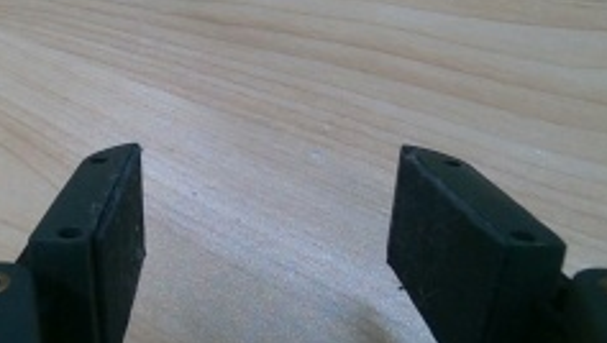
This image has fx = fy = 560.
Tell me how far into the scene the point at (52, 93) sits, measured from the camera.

15.4cm

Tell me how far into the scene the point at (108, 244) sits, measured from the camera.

7.3cm

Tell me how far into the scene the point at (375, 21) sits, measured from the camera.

17.5cm

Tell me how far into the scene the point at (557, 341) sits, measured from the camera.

7.2cm

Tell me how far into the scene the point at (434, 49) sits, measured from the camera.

16.8cm

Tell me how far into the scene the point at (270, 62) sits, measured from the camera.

16.4cm

